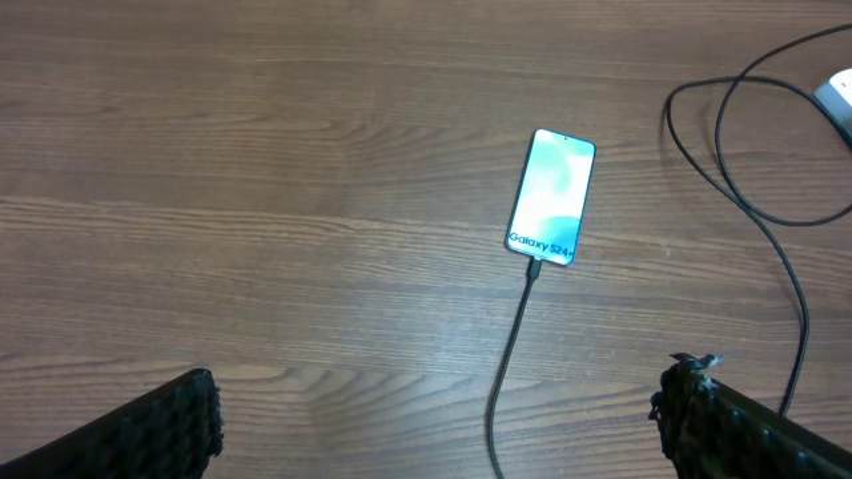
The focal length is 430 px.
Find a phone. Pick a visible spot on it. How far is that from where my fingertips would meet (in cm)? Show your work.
Where the fingertips would meet: pixel (422, 393), depth ≈ 9.5 cm
Phone: pixel (542, 234), depth ≈ 47.4 cm
Forward = object depth − fingertip depth = 47.4 − 9.5 = 37.9 cm
Right of the fingertips ≈ 12.7 cm
Down from the fingertips ≈ -4.0 cm
Distance = √(forward² + right² + down²) = √(37.9² + 12.7² + (-4.0)²) = 40.2 cm
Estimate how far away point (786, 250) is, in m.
0.491
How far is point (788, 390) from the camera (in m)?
0.441
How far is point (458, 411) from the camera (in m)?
0.421
